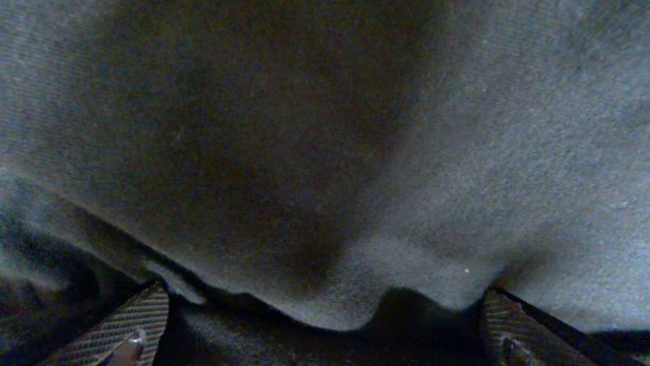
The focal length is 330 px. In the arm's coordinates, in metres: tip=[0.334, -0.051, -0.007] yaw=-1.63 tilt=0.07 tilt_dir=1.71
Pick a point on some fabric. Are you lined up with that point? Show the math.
Fabric: pixel (339, 162)
Spot straight below the gripper: (323, 299)
Offset right in the picture ≈ 0.004 m
Offset up in the picture ≈ 0.042 m
Picture right, in the arm's axes = (cos(yaw), sin(yaw)) = (cos(-1.63), sin(-1.63)) = (-0.059, -0.998)
Picture up, in the arm's axes = (-sin(yaw), cos(yaw)) = (0.998, -0.059)
Move = offset right × picture right + offset up × picture up = 0.004 × (-0.059, -0.998) + 0.042 × (0.998, -0.059) = (0.042, -0.006) m
New position = tip + move = (0.334, -0.051) + (0.042, -0.006) = (0.376, -0.057) m
Length of the move = √(0.042² + (-0.006)²) = 0.042 m
Lined up (within 0.02 m)? 0.042 ≥ 0.02, so no
